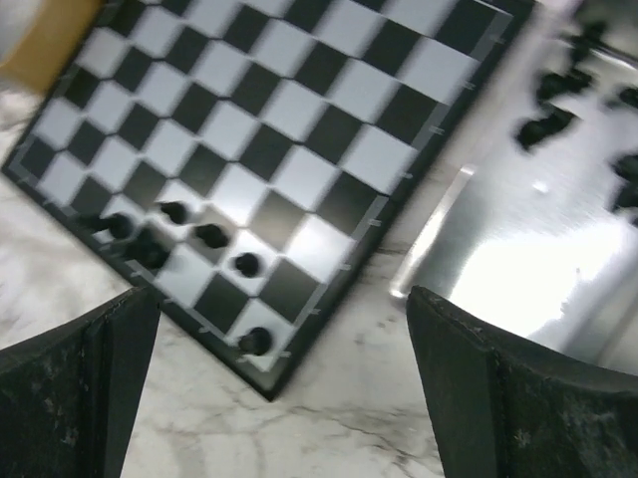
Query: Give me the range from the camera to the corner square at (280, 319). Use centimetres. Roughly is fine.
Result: Close to 26 centimetres.
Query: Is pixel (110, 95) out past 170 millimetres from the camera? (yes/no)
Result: yes
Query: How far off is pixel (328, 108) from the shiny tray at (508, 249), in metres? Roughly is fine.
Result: approx 0.14 metres
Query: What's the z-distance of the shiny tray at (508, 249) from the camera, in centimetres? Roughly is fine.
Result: Approximately 25 centimetres.
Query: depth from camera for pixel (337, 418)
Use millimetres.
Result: Pixel (337, 418) sits about 264 millimetres away.
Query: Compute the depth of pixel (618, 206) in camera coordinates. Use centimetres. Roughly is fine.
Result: About 24 centimetres from the camera.
